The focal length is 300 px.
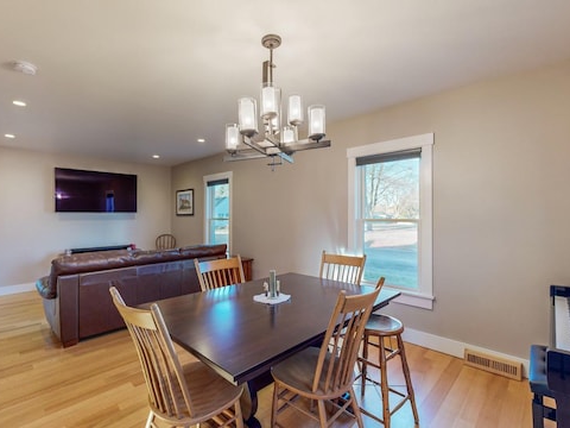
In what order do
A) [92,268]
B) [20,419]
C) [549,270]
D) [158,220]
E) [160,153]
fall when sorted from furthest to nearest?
[158,220] → [160,153] → [92,268] → [549,270] → [20,419]

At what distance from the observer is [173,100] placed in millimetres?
2909

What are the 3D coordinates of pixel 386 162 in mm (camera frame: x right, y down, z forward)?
(1085, -557, 3299)

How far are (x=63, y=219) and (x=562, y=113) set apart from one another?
22.5ft

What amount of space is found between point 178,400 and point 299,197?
295cm

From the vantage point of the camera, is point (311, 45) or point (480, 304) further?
point (480, 304)

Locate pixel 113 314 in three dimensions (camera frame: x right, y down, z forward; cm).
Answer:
(-185, 108, 311)

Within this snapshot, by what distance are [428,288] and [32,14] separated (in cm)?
364

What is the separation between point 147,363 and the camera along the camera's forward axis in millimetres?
1283

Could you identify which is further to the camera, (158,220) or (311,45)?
(158,220)

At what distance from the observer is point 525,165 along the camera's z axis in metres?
2.51

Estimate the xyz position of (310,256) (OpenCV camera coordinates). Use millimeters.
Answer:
(318, 545, 3890)

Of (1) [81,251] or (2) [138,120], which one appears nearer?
(2) [138,120]

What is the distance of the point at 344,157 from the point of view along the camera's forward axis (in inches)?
140

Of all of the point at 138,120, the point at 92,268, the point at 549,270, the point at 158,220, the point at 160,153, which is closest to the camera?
the point at 549,270

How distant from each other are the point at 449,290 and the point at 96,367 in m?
3.23

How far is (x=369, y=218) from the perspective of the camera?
3.47 metres

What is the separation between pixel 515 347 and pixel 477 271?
635 millimetres

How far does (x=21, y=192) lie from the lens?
4.83 metres

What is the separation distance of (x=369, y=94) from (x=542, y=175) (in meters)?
1.52

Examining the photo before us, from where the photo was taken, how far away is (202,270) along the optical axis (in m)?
2.35

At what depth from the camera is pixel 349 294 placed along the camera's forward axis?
6.97 ft

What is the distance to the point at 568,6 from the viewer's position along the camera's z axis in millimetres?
1734
